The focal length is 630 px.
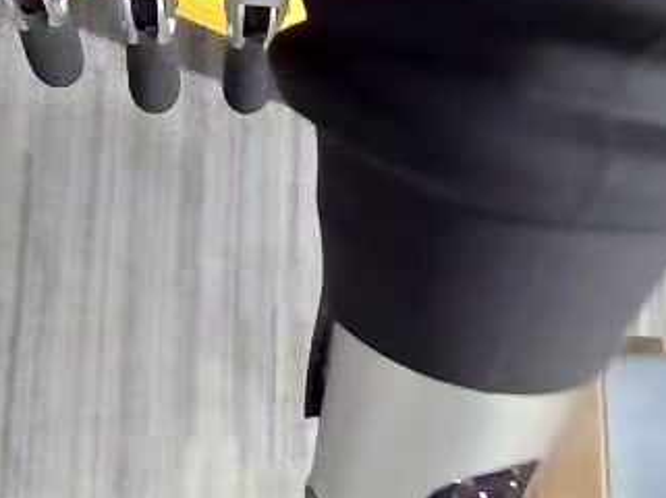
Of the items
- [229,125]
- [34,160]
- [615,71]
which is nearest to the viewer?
[615,71]

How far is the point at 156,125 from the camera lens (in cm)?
66.4

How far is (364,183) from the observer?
74mm

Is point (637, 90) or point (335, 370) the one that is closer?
point (637, 90)

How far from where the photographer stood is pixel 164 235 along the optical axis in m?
0.666

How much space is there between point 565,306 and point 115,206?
1.985 ft

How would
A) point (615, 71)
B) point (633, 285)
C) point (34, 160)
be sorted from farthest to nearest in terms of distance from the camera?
point (34, 160) → point (633, 285) → point (615, 71)

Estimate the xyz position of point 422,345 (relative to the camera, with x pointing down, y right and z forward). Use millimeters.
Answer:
(12, 11, 82)

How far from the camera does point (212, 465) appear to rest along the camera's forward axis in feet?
2.293

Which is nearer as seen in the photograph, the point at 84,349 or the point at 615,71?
the point at 615,71

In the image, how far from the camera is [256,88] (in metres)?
0.171

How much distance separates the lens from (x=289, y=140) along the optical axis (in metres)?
0.806

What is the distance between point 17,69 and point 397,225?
0.599m

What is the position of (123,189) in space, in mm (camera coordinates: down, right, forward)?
(-61, -221, 634)

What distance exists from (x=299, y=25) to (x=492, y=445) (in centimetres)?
6.0

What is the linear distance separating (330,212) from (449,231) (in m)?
0.017

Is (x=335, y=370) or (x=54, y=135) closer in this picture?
(x=335, y=370)

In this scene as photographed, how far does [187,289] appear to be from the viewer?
685mm

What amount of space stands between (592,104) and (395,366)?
0.132 feet

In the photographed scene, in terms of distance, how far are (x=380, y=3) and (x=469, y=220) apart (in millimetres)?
26

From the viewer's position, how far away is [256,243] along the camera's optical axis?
0.758 meters

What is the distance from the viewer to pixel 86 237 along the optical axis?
604mm

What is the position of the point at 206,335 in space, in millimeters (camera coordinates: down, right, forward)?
(96, -144, 699)
